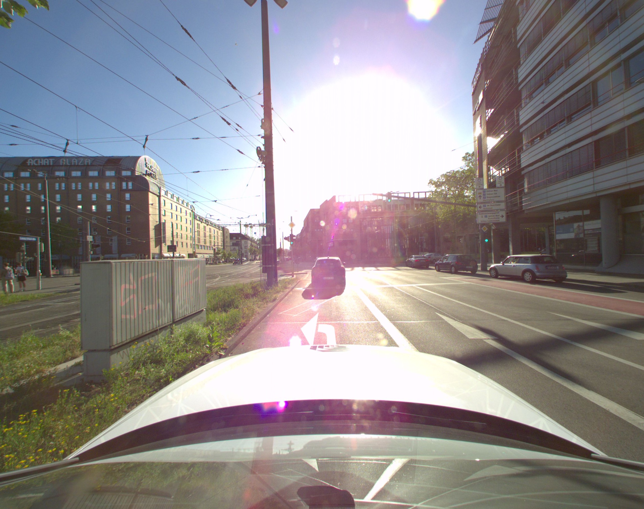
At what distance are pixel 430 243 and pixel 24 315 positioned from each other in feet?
250

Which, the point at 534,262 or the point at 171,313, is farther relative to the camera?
the point at 534,262

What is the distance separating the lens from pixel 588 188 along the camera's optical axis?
44.3 feet

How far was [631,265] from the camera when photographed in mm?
12212

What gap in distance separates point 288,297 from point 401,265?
79.7 feet

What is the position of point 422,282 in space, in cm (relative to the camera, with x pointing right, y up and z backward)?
(513, -153, -1285)

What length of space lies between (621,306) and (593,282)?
6.55 metres

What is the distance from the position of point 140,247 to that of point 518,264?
2873 inches

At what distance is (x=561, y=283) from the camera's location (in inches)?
436

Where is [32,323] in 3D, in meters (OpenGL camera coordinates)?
(-8.50, -2.01, -6.96)

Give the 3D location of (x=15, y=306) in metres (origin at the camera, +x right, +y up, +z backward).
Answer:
(-13.18, -2.23, -10.21)

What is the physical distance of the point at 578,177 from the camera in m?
14.1

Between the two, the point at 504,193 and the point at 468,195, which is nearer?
the point at 504,193

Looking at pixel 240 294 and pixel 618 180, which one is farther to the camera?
pixel 618 180

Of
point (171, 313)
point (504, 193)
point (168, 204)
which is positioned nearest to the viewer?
point (171, 313)

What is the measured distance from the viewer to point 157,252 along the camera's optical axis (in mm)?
63361

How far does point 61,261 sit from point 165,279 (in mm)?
82733

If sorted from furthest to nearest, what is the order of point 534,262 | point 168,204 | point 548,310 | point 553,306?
point 168,204
point 534,262
point 553,306
point 548,310

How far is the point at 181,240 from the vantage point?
7828cm

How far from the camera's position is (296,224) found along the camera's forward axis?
18411 mm

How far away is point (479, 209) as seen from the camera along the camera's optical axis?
20.2 metres

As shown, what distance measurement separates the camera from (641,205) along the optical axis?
1208cm

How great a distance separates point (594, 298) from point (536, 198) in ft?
42.5
